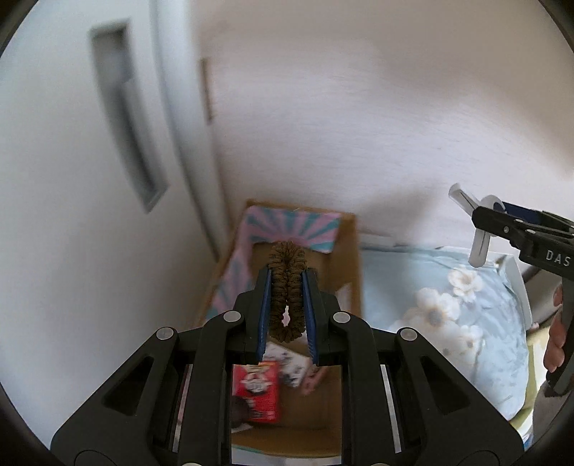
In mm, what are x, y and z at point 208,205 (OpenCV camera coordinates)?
(-131, -45, 359)

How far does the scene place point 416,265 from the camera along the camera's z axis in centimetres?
36.9

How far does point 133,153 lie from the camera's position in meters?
0.194

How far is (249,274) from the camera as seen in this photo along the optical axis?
342 mm

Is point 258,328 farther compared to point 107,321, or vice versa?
point 107,321

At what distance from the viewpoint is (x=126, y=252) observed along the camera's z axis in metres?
0.192

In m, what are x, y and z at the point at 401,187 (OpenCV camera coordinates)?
(0.206, -0.078, 0.350)

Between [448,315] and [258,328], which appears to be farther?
[448,315]

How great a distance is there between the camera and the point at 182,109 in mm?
227

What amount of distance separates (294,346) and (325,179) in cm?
25.6

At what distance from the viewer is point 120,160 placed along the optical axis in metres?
0.175

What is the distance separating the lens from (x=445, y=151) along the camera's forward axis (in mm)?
285

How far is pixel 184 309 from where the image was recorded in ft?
1.074

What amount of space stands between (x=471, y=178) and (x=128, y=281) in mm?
584

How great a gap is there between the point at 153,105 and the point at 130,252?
0.174 m

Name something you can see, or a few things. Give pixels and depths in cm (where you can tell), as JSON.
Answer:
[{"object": "brown hair scrunchie", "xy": [286, 283], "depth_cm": 11.3}, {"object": "white printed packet", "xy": [292, 366], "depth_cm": 25.7}, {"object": "white door", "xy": [72, 179]}, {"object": "red packet", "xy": [257, 391], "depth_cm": 21.7}, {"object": "open cardboard box", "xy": [350, 258], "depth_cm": 28.3}, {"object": "floral cloth", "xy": [448, 315], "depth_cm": 29.4}]

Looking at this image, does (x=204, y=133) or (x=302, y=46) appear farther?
(x=204, y=133)

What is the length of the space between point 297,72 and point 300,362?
14.67 inches
